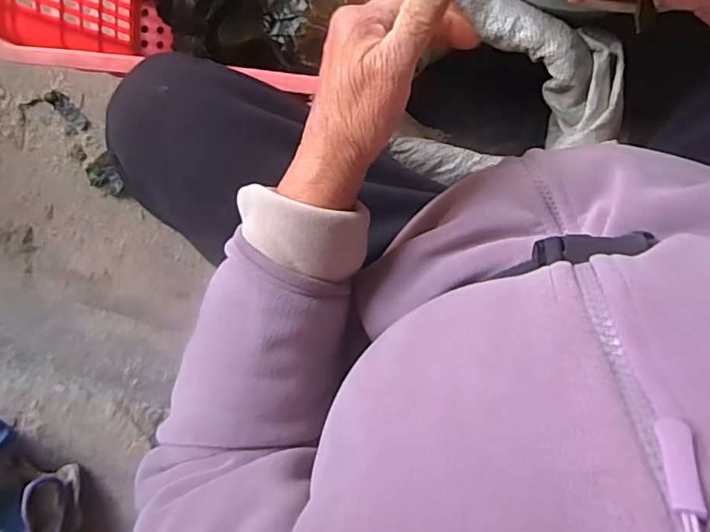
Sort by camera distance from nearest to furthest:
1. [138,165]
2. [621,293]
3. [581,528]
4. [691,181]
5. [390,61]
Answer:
[581,528], [621,293], [390,61], [691,181], [138,165]

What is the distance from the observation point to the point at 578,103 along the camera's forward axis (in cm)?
58.2

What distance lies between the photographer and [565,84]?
1.867 feet

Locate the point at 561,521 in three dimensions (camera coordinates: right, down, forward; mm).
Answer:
(55, 67, 154)

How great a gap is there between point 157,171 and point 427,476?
1.141ft

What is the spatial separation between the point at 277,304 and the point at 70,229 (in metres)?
0.658

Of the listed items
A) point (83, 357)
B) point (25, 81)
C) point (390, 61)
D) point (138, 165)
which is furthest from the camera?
point (25, 81)

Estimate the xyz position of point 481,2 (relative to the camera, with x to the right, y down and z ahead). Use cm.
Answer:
(13.3, -27.8, 54.4)

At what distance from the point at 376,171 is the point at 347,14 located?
0.691 ft

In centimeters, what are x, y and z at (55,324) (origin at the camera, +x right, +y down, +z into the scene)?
(-40.1, 7.4, 74.3)

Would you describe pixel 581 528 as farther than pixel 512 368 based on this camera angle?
No

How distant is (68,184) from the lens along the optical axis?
0.808 metres

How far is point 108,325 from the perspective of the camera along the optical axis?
775 mm

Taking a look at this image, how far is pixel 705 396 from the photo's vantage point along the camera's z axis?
0.161 metres

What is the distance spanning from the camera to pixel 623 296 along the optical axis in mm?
194

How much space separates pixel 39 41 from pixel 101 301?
1.327 ft

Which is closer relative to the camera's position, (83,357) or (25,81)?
(83,357)

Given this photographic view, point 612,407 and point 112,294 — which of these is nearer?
point 612,407

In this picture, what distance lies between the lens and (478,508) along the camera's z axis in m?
0.169

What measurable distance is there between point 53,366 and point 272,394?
47.0cm

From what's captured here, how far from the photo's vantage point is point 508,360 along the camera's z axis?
199 millimetres

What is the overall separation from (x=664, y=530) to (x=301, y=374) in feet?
0.656

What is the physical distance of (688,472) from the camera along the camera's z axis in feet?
0.472
